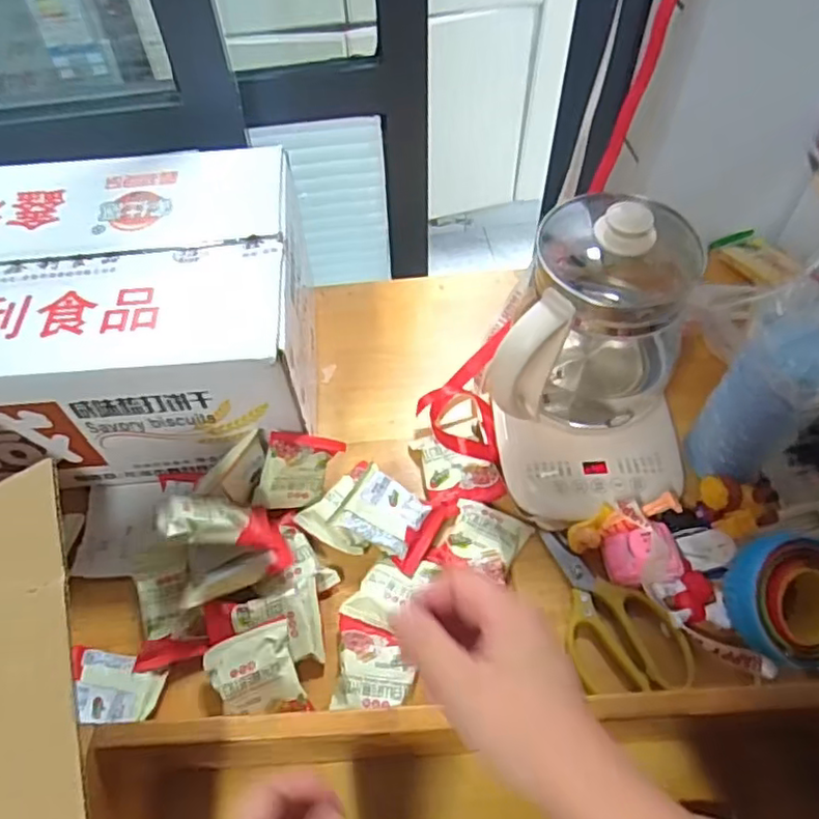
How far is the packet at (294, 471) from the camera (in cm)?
60.2
